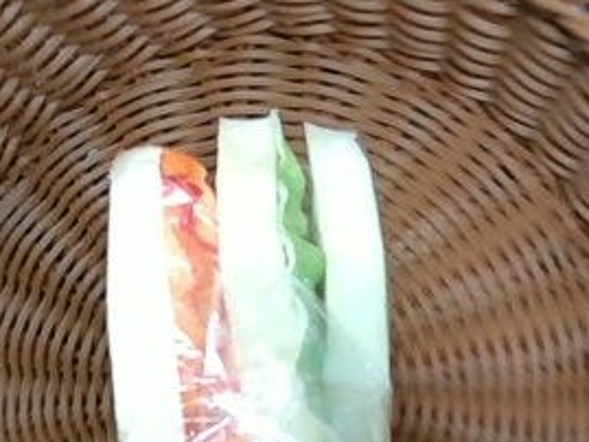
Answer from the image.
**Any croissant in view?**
no

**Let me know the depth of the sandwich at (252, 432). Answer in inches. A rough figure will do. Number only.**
5

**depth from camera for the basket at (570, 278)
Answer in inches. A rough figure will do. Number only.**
10

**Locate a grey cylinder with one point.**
not in view

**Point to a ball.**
no ball in this image

